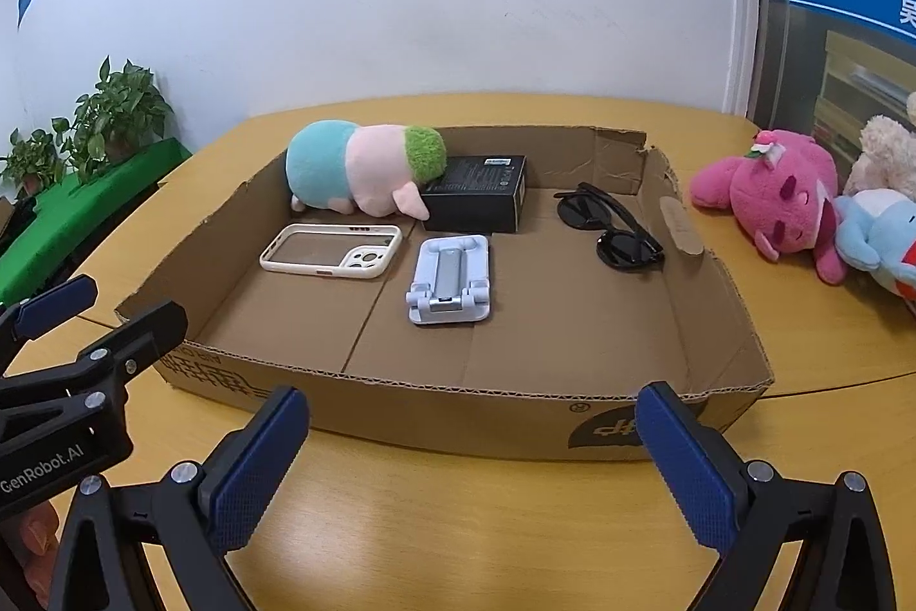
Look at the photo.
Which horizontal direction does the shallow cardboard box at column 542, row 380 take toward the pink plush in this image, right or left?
right

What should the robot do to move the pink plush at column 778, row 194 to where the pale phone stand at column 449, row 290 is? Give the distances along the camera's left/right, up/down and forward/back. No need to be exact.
left: 13 inches / down: 4 inches / forward: 0 inches

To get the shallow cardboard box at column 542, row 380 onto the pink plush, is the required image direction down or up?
up

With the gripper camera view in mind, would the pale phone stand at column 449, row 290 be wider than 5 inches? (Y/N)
N

